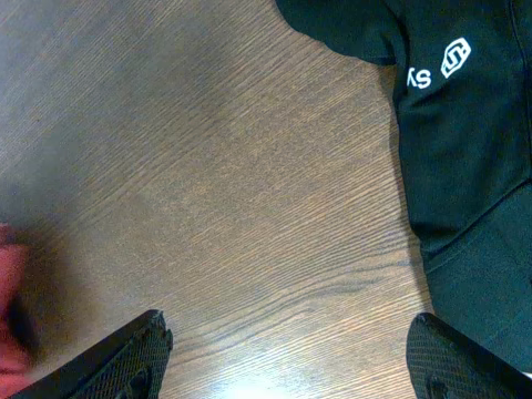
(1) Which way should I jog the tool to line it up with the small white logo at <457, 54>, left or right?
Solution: right
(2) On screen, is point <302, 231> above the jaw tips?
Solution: yes
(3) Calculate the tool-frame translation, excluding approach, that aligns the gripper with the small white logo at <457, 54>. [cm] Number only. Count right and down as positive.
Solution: 10.5, -6.0
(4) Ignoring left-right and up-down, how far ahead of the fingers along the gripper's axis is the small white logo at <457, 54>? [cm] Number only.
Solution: 16.9
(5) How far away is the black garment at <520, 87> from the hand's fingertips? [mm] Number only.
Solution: 221
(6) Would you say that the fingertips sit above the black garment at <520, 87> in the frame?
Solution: no
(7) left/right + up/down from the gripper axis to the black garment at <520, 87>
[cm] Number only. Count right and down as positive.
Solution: 14.5, -4.2
